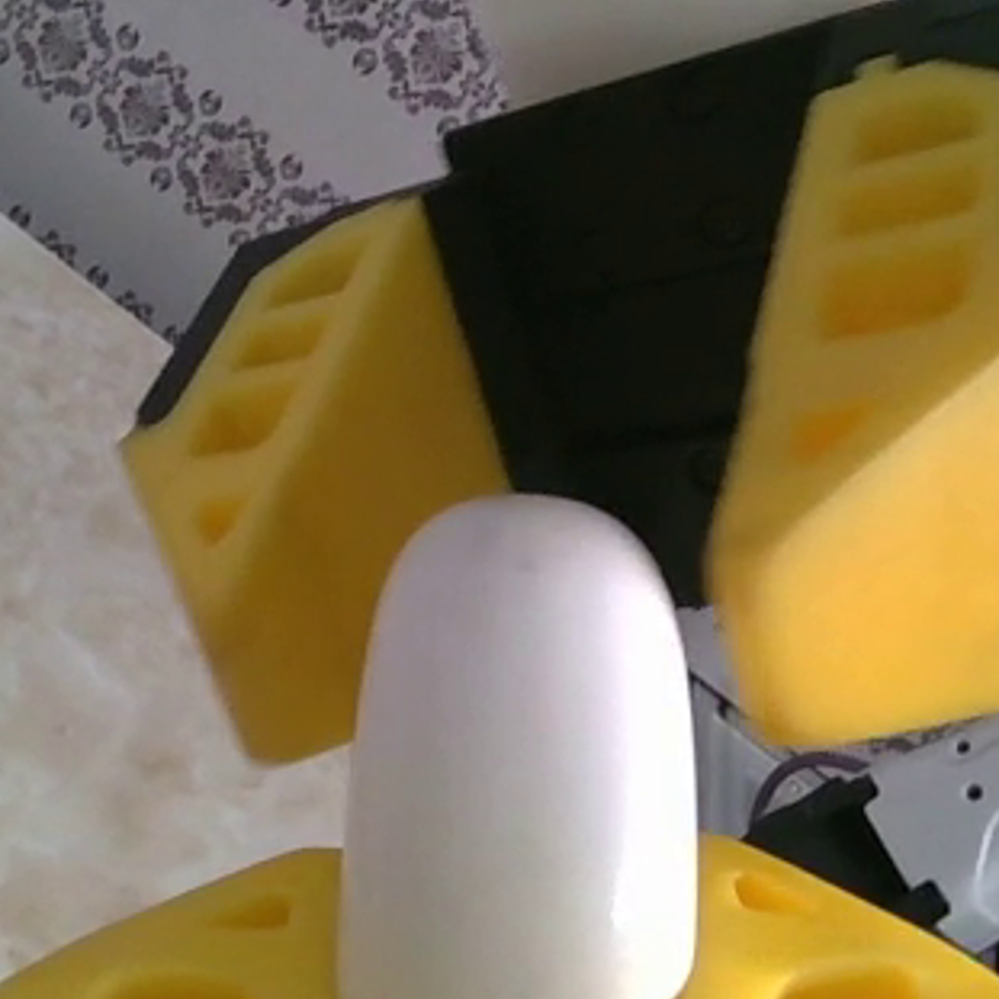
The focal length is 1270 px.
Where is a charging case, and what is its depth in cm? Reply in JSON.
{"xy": [525, 769], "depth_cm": 6.8}
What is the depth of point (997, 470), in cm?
8.3
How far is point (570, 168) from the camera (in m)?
0.15
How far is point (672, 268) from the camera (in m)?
0.15
